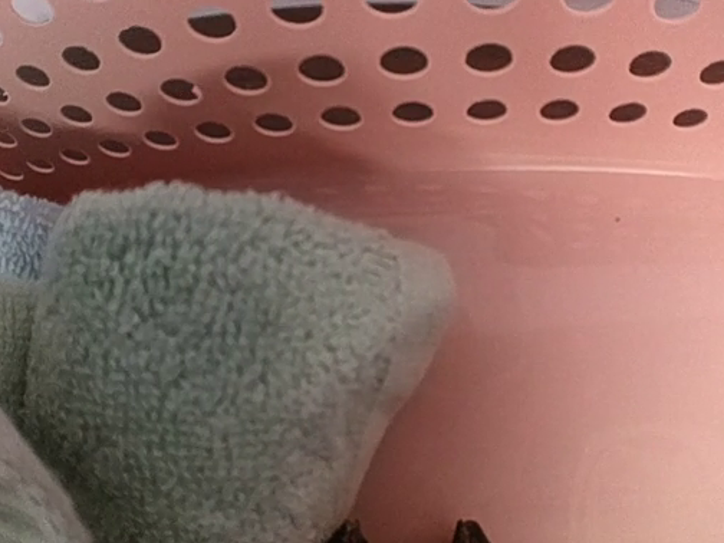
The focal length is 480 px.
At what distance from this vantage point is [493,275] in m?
0.101

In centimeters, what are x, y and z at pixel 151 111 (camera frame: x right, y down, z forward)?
(-4.7, -3.5, 9.7)

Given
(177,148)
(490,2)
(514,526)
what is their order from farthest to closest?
(177,148)
(514,526)
(490,2)

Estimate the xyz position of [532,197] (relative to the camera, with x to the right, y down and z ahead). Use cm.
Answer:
(3.8, -1.7, 10.3)

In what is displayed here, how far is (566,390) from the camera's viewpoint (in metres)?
0.092

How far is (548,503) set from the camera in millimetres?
87

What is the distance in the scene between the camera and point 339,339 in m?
0.073

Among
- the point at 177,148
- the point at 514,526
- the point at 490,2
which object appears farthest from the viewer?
the point at 177,148

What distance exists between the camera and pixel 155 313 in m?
0.073

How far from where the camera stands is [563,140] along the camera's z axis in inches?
3.79

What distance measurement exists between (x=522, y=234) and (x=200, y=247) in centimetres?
6.7

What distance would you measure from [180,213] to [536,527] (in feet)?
0.300

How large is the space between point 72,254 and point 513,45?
84mm

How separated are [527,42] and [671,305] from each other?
0.064 m

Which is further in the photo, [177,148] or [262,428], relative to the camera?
[177,148]

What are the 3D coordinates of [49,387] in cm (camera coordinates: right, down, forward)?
(-5.6, 2.0, 7.2)

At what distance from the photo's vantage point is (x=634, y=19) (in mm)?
63

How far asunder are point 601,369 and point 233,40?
0.097m

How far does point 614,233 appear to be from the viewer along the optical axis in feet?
0.319

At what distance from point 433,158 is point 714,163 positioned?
6.9 centimetres

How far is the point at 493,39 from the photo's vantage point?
74 mm

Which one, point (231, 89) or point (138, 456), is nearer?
point (138, 456)
